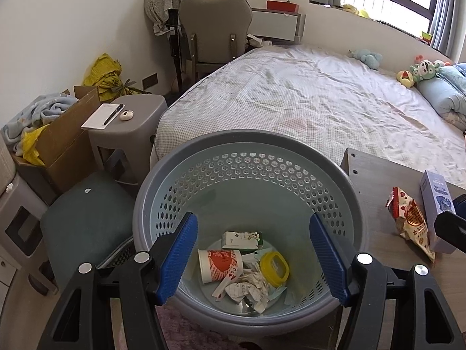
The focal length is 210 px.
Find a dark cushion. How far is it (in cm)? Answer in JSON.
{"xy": [83, 225], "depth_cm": 45.2}
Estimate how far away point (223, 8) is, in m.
0.91
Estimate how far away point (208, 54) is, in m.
1.19
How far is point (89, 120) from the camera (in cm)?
60.2
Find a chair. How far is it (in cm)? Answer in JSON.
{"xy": [215, 32], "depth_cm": 106.0}
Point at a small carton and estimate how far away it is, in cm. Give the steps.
Pixel: (242, 239)
Endpoints: (221, 241), (262, 243)
Apparent size = √((262 - 221)² + (243 - 241)²) = 41 px
Physical size ≈ 8.7 cm
Depth = focal length · physical size / apparent size = 210 · 8.7 / 41 = 44.6 cm
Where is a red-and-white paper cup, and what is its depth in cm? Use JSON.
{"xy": [220, 265], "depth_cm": 34.7}
